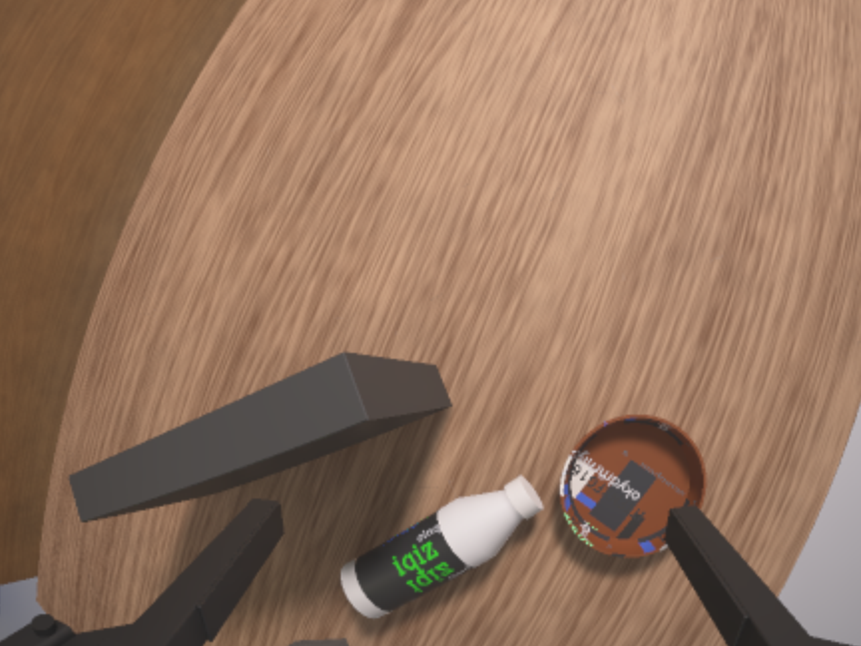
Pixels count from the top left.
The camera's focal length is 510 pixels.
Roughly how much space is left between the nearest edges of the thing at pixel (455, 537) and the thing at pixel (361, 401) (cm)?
6.7
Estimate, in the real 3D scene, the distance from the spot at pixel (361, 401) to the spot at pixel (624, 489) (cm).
22.5
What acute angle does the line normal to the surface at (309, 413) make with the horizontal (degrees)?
90
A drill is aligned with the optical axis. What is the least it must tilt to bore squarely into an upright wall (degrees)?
73
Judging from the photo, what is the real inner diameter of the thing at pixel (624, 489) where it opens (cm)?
10.2
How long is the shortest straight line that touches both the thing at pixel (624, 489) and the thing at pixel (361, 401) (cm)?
9.7
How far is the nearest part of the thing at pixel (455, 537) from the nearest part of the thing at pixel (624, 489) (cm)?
1.4
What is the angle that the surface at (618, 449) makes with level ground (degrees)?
0
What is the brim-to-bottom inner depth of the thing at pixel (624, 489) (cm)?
2.1
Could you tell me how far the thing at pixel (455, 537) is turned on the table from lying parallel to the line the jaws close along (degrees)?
36
